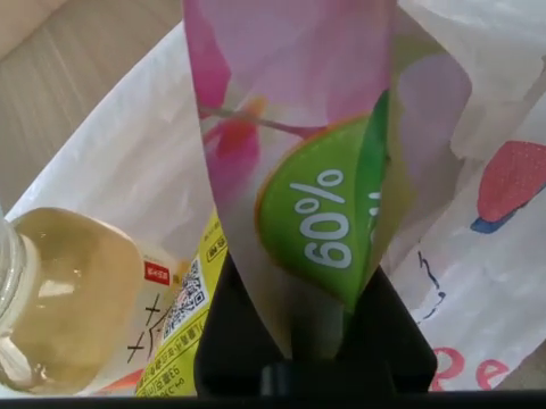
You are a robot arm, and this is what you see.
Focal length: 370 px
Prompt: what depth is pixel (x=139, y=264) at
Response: 132 mm

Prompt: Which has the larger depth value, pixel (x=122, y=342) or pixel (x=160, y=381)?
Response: Pixel (x=122, y=342)

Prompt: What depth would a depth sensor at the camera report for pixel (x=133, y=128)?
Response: 176 mm

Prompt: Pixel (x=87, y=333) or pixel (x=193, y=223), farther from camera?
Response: Pixel (x=193, y=223)

